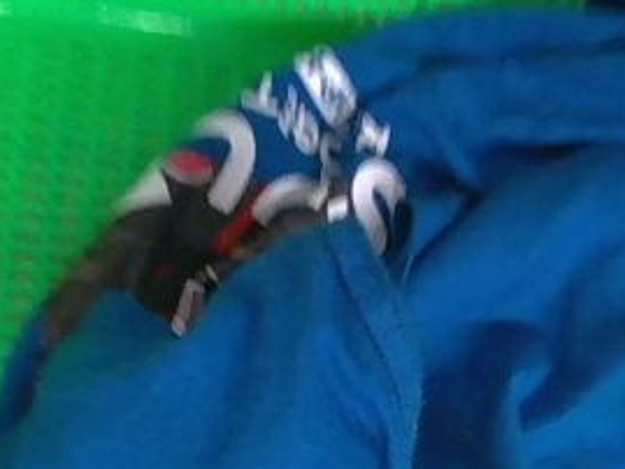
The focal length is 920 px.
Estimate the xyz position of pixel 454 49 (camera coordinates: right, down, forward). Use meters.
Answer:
(0.048, -0.062, 0.312)

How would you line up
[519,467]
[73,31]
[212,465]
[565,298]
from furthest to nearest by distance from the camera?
1. [73,31]
2. [565,298]
3. [519,467]
4. [212,465]

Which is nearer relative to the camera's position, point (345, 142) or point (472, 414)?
point (472, 414)

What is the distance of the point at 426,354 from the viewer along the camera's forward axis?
0.908ft

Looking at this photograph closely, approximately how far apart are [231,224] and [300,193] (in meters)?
0.025

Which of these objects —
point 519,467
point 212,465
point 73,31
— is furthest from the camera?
point 73,31

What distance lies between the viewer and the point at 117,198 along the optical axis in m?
0.309

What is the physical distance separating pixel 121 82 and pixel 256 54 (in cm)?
4.8

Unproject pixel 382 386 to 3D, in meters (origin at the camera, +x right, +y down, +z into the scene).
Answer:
(0.015, 0.033, 0.195)

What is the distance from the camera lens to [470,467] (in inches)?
10.16

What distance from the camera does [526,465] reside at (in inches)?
10.41

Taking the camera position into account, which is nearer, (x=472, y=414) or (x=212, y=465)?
(x=212, y=465)

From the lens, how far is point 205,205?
0.919ft

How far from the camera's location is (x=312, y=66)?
0.979ft

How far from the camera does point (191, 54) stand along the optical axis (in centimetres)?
32.5

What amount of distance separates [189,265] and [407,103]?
90mm

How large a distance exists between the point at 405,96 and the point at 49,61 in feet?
0.390

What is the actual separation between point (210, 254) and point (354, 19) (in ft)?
0.336

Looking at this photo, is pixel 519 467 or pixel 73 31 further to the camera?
pixel 73 31

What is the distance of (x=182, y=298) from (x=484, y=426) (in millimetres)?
98

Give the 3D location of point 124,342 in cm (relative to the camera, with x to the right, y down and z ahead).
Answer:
(-4.4, 2.6, 21.7)

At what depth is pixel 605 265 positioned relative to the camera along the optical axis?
28.1 centimetres

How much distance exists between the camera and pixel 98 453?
19.7 centimetres
